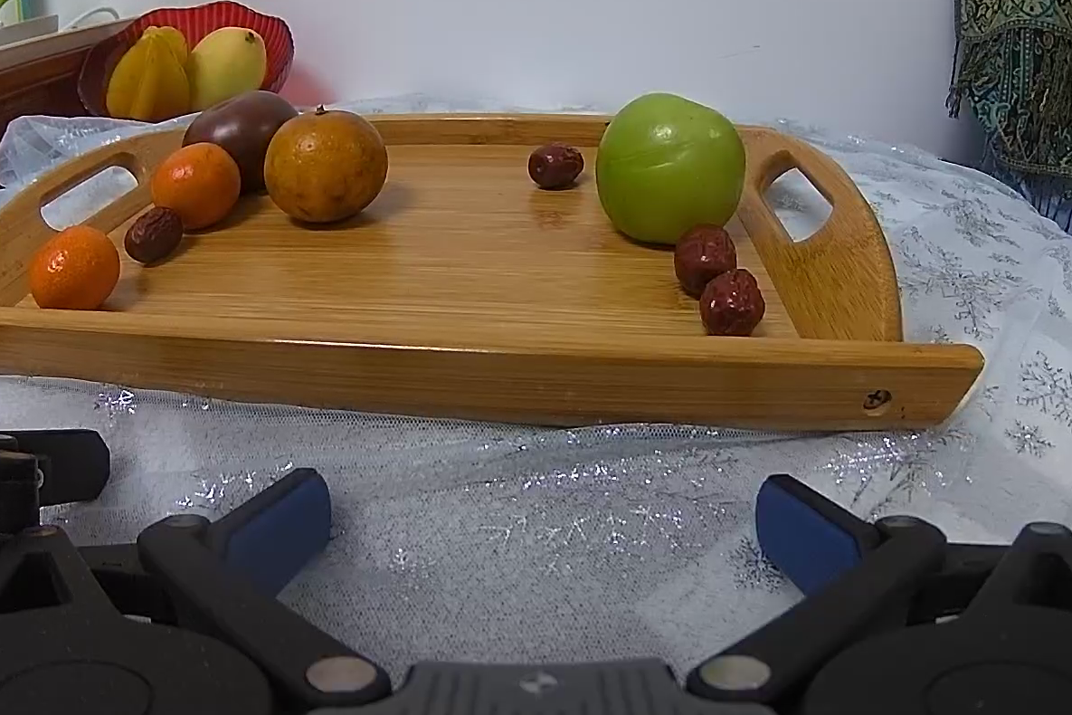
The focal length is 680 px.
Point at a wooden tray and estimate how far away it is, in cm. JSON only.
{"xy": [476, 294], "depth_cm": 22.6}
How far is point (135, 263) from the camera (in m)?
0.251
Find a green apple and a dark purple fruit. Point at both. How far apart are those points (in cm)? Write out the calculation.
Green apple: pixel (672, 159), depth ≈ 23.4 cm
Dark purple fruit: pixel (707, 249), depth ≈ 21.7 cm
Difference across the image ≈ 3.5 cm
Depth difference = 23.4 − 21.7 = 1.7 cm
Straight-line distance = √(difference across the image² + depth difference²) = √(3.5² + 1.7²) = 3.9 cm
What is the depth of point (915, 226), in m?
0.316
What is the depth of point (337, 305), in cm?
21.9
